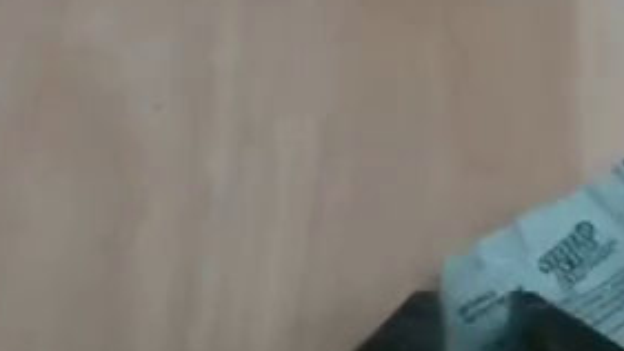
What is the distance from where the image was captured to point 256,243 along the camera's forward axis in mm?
116

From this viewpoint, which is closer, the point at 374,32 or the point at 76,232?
the point at 76,232

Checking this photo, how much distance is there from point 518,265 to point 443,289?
1.3cm

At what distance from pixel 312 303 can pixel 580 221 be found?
0.045 meters

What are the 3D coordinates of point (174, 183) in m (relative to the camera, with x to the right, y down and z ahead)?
(-0.022, 0.001, 0.119)

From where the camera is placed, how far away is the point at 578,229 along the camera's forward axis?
0.371 ft

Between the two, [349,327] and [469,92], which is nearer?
[349,327]

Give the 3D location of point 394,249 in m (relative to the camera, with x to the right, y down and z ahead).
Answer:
(0.014, 0.012, 0.118)

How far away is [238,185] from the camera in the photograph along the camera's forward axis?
120 millimetres

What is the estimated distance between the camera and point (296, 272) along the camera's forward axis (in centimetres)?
11.5

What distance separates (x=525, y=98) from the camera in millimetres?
133

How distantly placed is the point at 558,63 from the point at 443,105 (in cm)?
2.7

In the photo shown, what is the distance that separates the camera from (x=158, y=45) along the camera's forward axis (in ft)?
0.427

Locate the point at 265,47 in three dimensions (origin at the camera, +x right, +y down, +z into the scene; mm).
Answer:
(-8, -23, 132)

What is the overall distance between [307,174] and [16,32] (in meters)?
0.054

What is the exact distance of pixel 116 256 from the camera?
113 mm

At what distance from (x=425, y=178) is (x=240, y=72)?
0.122 ft

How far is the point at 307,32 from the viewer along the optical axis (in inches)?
5.31

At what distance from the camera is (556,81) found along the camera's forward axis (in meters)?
0.136

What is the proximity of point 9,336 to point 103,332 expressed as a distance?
0.49 inches

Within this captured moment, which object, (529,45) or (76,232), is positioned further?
(529,45)
